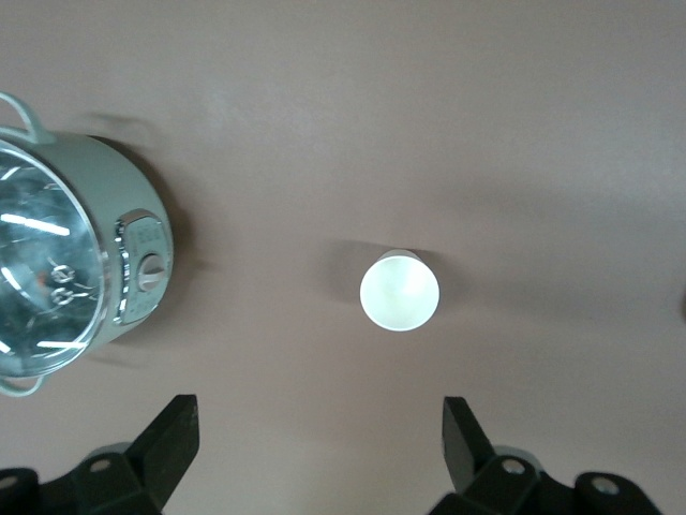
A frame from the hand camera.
Input: Locate a pot and estimate the distance from the camera (millimeters).
Output: (x=64, y=274), 463 millimeters
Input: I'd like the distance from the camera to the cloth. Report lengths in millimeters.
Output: can't see any cloth
